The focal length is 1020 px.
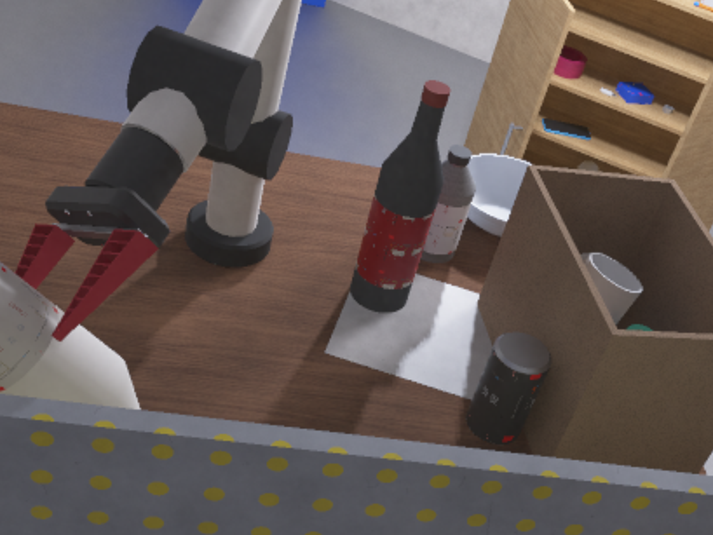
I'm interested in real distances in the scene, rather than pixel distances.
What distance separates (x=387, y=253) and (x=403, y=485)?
52.1 centimetres

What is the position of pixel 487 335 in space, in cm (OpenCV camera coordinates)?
(16.8, 8.7, 130.5)

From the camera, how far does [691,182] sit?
2611mm

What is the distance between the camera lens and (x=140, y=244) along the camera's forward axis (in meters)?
0.801

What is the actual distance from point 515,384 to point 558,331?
0.256 feet

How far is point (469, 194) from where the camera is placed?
134.9 centimetres

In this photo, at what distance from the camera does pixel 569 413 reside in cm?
107.2

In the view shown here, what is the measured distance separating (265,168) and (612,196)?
0.427 metres

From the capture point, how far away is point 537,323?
1164 millimetres

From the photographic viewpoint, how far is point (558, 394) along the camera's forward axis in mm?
1099

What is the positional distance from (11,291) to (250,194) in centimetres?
52.2

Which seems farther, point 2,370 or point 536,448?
point 536,448

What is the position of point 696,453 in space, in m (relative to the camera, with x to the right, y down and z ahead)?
(0.391, 0.214, 1.144)

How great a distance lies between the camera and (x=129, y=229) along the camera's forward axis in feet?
2.690

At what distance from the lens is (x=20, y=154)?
140.1 centimetres

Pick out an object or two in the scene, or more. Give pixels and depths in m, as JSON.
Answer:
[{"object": "bottle", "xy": [450, 206], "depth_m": 1.348}, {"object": "can", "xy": [508, 387], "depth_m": 1.095}]
